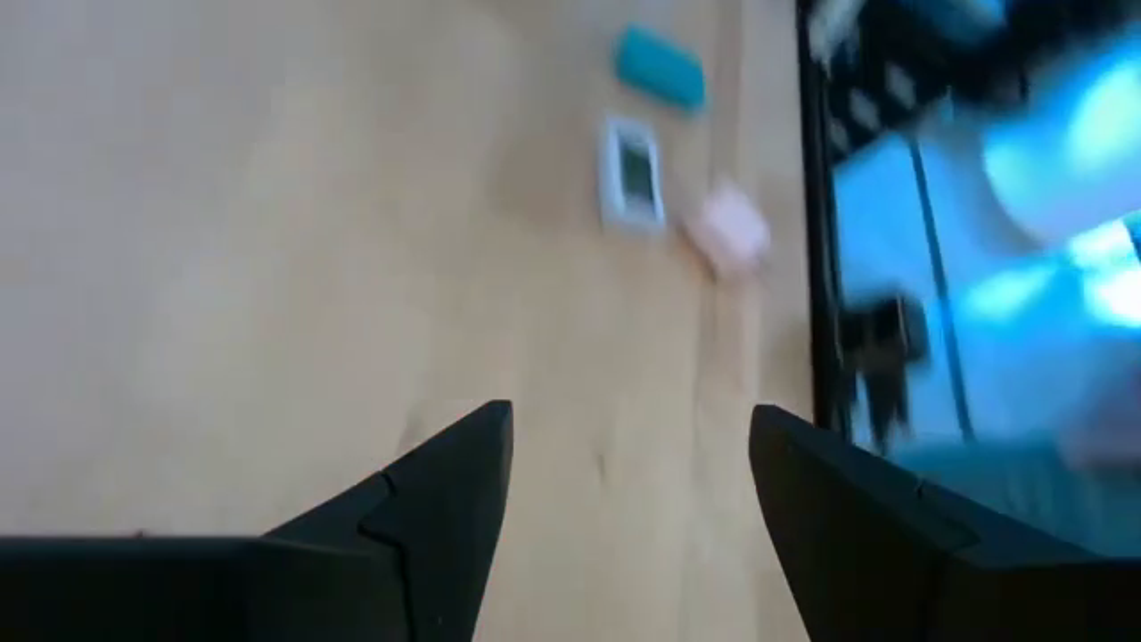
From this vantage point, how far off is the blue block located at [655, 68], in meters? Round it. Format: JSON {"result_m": 0.38}
